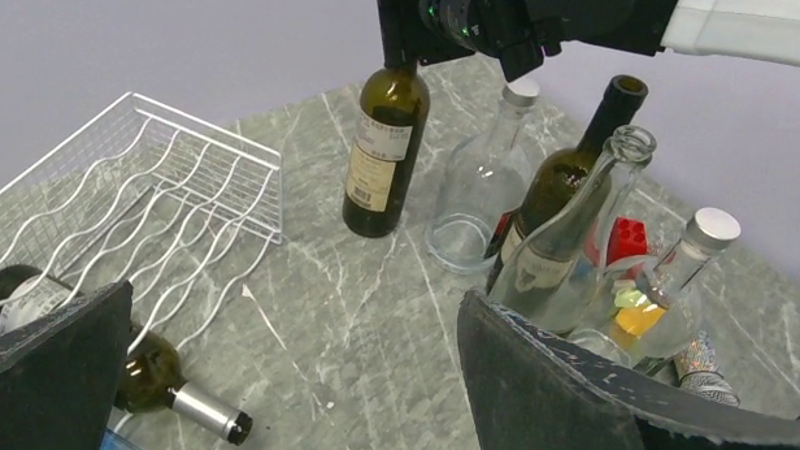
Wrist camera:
### If this picture were rotated 90 degrees counterclockwise, which of the cap at <713, 229> or the wine bottle at <396, 90> would be further left?
the wine bottle

### Because of the cap at <713, 229>, which side of the frame is the safe lane, left or right?
left

### After applying np.flipud to the image, which would appear lower, the cap at <713, 229> or the wine bottle at <396, 90>?
the wine bottle

### If the column index for the wine bottle at <396, 90> were accidentally copied from the cap at <713, 229>, would it be too small or too large, with columns numbered left to right?
too large

